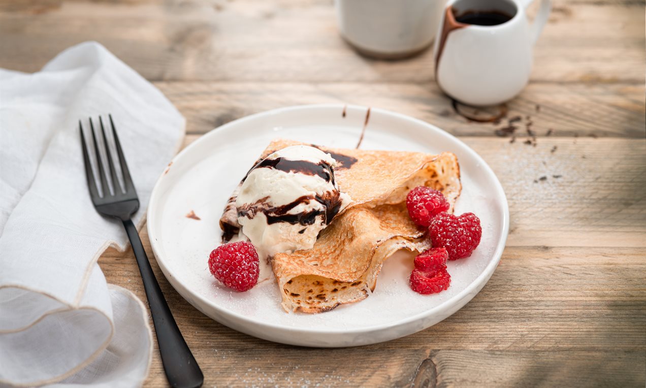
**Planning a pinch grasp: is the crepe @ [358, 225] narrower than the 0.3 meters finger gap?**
yes

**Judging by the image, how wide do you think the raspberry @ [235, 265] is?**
0.026 meters

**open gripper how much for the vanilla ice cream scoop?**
0.066 meters

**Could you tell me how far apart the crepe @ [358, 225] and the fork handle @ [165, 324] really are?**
0.120 meters

